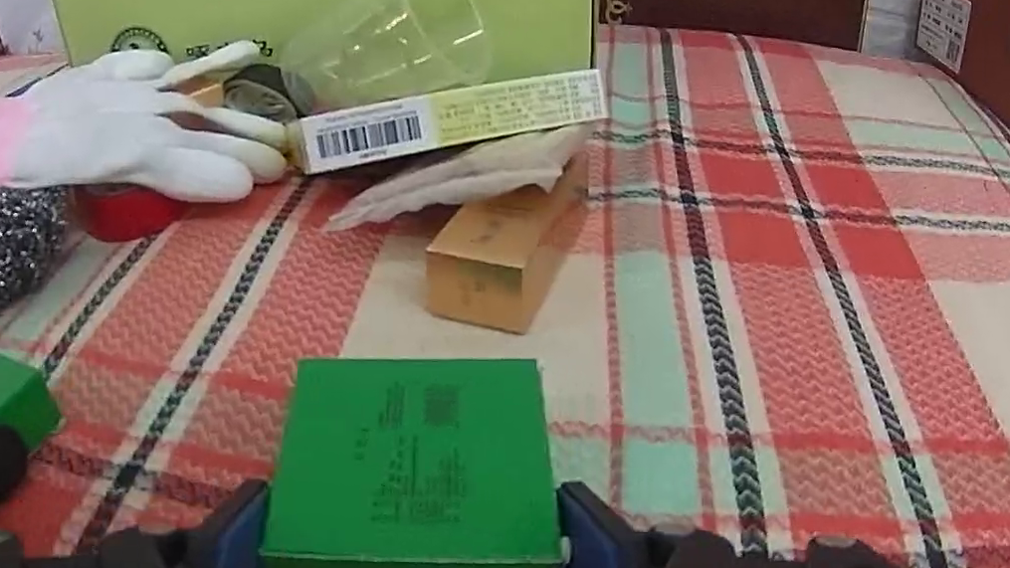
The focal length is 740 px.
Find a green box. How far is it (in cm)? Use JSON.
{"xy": [411, 489], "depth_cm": 13.8}
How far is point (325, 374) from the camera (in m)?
0.163
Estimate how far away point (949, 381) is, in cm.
18.6
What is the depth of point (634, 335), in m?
0.216
